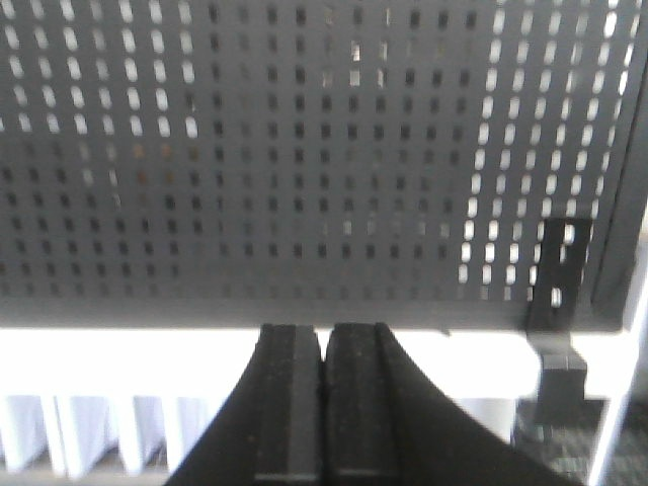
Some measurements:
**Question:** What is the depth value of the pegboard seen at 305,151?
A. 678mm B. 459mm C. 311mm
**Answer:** C.

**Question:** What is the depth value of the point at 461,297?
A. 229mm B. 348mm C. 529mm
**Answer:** B.

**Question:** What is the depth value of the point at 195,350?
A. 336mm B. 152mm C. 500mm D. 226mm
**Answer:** A.

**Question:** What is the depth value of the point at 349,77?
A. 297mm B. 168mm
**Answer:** A.

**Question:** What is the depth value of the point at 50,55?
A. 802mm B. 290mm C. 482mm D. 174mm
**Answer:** B.

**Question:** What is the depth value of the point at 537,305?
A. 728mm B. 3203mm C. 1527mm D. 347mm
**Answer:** D.

